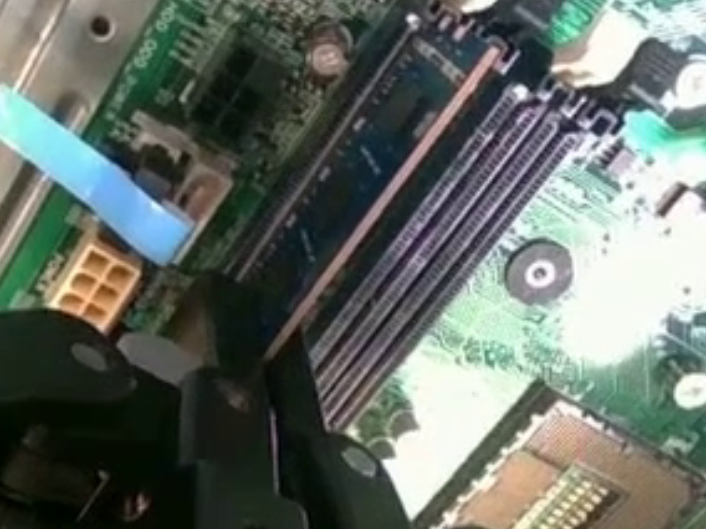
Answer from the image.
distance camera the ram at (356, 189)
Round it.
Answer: From the viewpoint of this photo, the ram at (356, 189) is 16cm away.
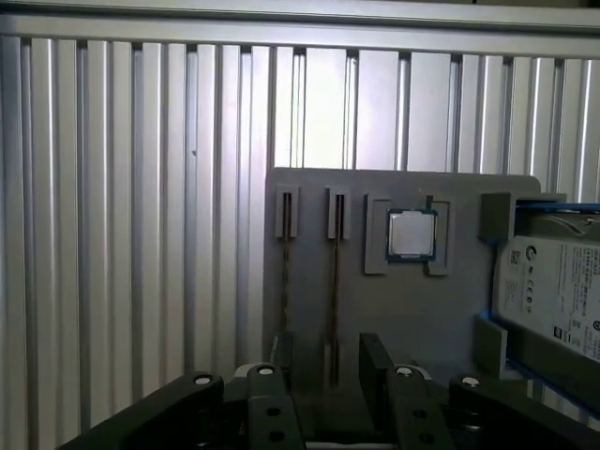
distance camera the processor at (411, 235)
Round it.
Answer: From the viewpoint of this photo, the processor at (411, 235) is 26cm away.
